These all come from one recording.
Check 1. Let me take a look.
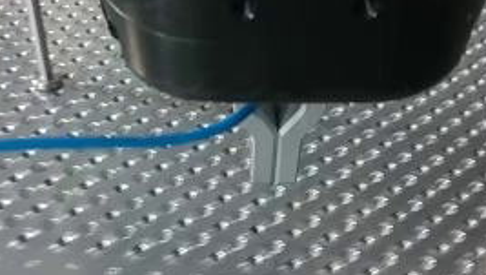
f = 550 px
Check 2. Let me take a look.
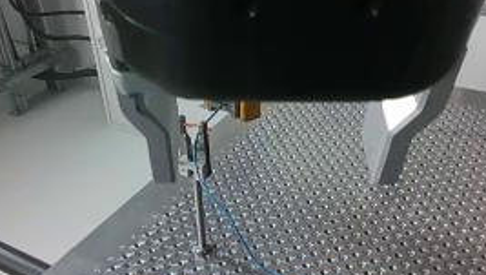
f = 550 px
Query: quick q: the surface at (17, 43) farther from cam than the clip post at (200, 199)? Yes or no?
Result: Yes
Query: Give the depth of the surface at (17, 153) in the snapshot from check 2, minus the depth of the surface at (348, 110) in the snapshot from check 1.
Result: 1694 millimetres
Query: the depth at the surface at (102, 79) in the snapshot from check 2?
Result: Around 2108 millimetres
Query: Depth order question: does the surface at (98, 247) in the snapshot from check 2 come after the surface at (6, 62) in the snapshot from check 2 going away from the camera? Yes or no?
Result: No
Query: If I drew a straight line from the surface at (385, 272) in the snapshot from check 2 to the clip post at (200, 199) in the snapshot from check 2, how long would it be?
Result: Around 206 millimetres
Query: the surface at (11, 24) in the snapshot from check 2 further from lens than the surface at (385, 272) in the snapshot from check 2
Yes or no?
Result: Yes
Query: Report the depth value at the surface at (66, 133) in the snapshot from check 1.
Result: Around 347 millimetres
